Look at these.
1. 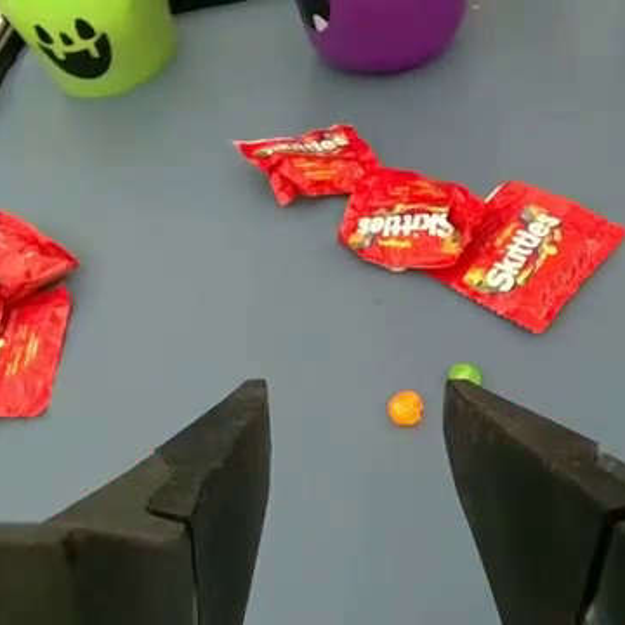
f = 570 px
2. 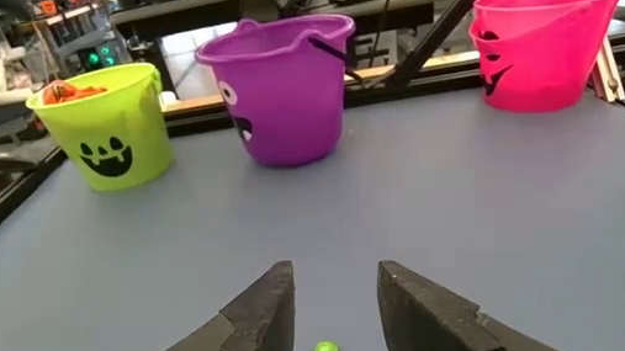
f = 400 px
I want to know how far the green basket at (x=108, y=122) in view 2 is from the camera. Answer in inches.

approx. 17 inches

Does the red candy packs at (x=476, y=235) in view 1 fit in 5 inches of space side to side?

yes

